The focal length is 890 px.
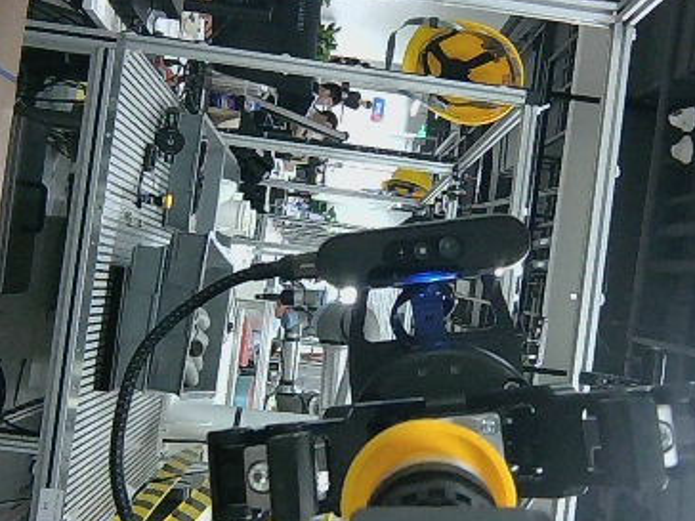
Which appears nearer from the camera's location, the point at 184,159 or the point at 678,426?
the point at 678,426

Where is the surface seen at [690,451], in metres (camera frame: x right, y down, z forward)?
(0.097, 0.054, 0.248)

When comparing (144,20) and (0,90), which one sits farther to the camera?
(144,20)

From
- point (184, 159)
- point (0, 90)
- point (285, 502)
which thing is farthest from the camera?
point (184, 159)

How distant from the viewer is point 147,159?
227.0cm

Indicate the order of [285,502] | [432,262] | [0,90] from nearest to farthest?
[285,502]
[432,262]
[0,90]

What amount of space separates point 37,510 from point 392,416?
5.810 ft

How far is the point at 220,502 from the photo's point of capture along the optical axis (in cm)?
25.3

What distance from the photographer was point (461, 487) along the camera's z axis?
177mm

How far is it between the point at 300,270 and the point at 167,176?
7.194ft

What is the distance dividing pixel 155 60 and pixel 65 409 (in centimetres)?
92.3

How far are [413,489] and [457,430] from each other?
0.02m

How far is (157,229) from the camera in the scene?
2.45 m

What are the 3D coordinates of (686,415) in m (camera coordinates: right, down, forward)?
(0.097, 0.044, 0.250)

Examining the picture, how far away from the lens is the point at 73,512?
1.94 meters

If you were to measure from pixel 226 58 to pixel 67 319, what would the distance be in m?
0.65

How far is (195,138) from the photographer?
254.4 cm

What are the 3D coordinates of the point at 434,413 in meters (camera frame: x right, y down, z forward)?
(0.028, 0.050, 0.285)

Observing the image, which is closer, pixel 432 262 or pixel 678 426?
pixel 678 426

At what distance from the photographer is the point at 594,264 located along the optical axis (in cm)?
153.7

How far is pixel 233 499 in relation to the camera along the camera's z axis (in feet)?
0.83

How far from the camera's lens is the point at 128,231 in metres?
2.17

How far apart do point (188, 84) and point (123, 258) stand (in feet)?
2.79
